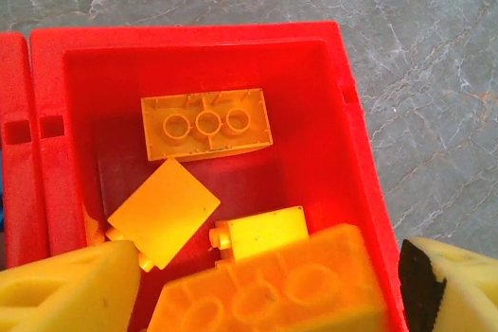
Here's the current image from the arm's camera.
With the gripper opened to 1.9 cm, will the orange lego at column 195, row 126 fit between the fingers?
A) No B) Yes
Answer: A
In this image, which is closer: the red tray at column 94, row 73 or the orange lego at column 195, row 126?
A) the orange lego B) the red tray
Answer: B
What size is the orange lego at column 195, row 126 along its longest edge?
A) 14.8 cm B) 9.6 cm C) 6.2 cm D) 4.0 cm
Answer: C
